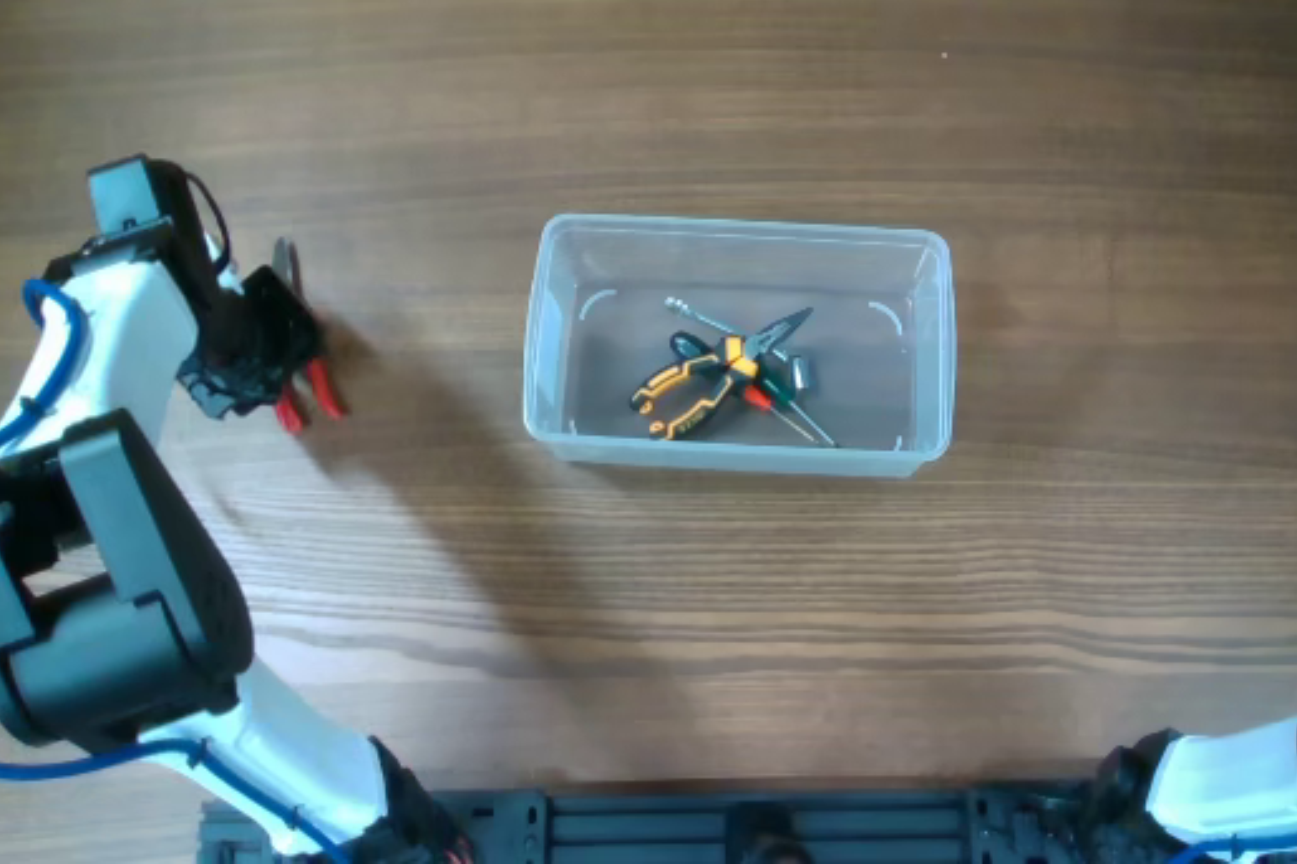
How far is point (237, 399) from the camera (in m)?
0.815
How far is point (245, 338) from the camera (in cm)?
76.9
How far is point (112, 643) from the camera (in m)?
0.470
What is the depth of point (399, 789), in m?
0.702
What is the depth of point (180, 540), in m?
0.479
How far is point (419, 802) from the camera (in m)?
0.717
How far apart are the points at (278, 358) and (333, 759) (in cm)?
30.6
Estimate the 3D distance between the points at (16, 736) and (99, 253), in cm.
28.9
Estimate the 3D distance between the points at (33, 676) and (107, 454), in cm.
9.6
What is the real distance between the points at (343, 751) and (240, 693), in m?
0.159
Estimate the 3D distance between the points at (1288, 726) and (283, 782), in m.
0.507
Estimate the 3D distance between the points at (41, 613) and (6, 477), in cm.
5.9
